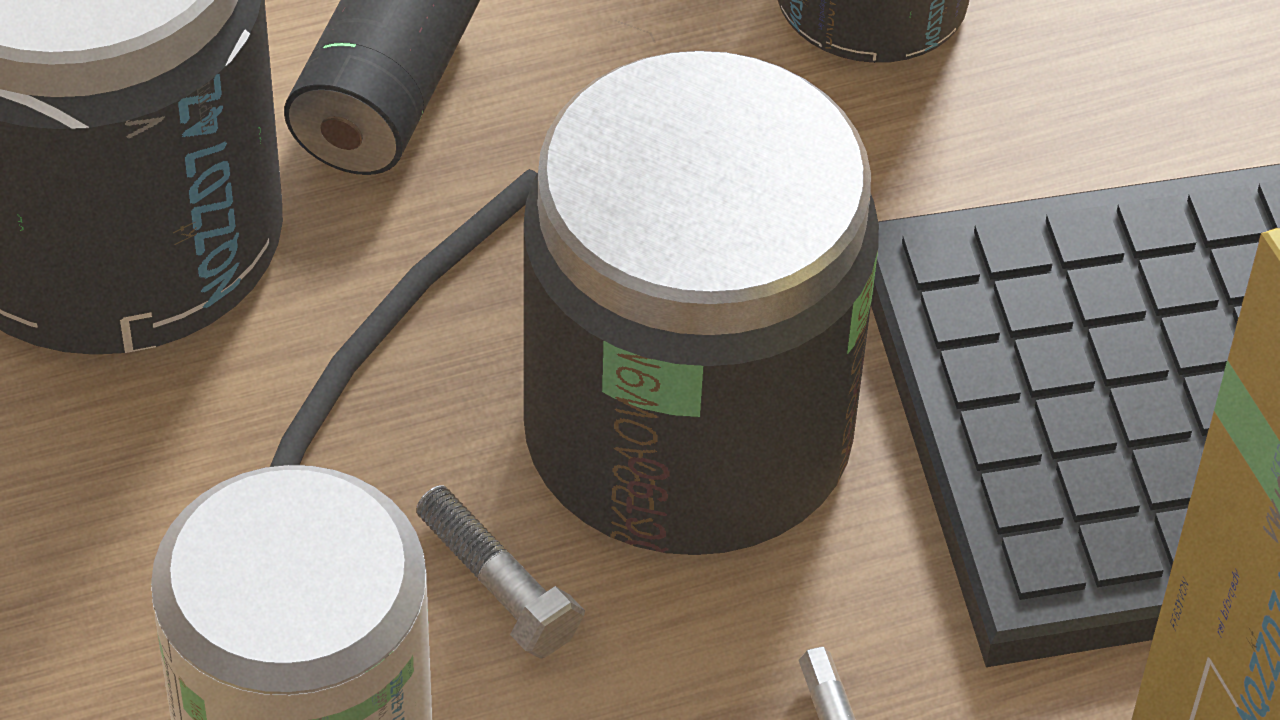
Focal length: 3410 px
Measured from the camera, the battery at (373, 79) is 0.873m away.
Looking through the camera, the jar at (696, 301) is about 0.746m away.
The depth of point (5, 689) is 0.796m.
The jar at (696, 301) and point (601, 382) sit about 0.040m from each other.
